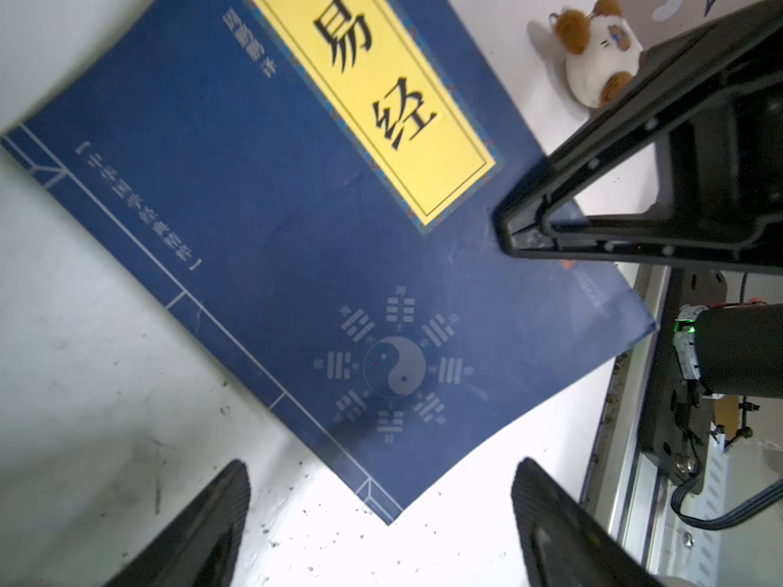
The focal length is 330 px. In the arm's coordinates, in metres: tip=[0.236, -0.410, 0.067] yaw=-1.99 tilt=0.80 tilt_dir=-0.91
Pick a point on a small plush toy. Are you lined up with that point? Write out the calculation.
Small plush toy: pixel (596, 55)
Going straight down, the gripper lands at: (330, 446)
Gap right in the picture ≈ 0.187 m
Gap up in the picture ≈ 0.234 m
Picture right, in the arm's axes = (cos(yaw), sin(yaw)) = (cos(-1.99), sin(-1.99)) = (-0.407, -0.913)
Picture up, in the arm's axes = (-sin(yaw), cos(yaw)) = (0.913, -0.407)
Move = gap right · picture right + gap up · picture up = 0.187 · (-0.407, -0.913) + 0.234 · (0.913, -0.407) = (0.138, -0.266) m
Goal = tip + move = (0.236, -0.410) + (0.138, -0.266) = (0.374, -0.676) m
Distance to move = √(0.138² + (-0.266)²) = 0.300 m
Lined up (within 0.02 m)? 0.300 ≥ 0.02, so no
